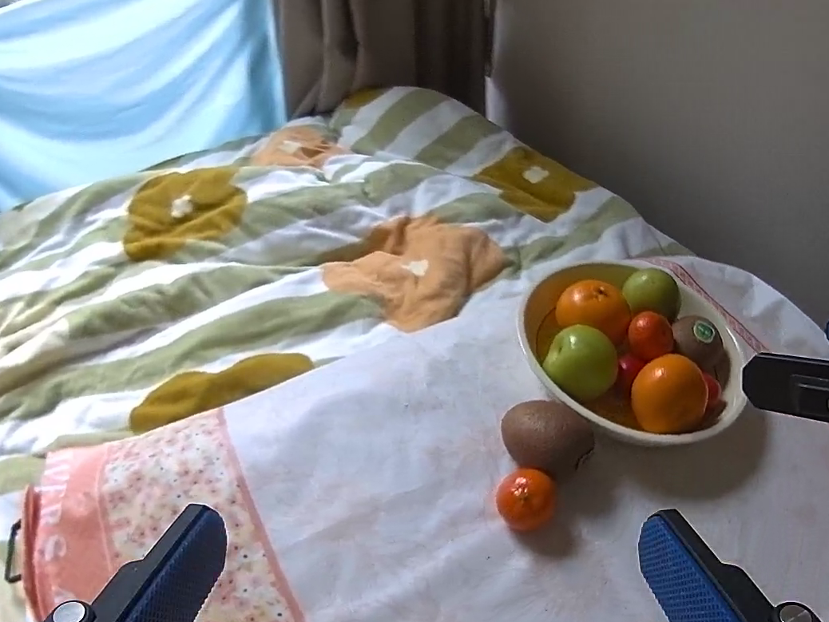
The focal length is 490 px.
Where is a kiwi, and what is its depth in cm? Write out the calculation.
Location: (549, 438)
Edge pixels: (502, 421), (591, 452)
Size in the image = √((591 - 502)² + (452 - 421)²) = 94 px
Actual size ≈ 6.1 cm
Depth = focal length · actual size / size in the image = 490 · 6.1 / 94 = 31.8 cm
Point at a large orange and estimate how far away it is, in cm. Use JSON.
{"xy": [669, 391], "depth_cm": 30.2}
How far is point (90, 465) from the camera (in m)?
0.313
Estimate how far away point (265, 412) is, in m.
0.350
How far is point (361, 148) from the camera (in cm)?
105.7
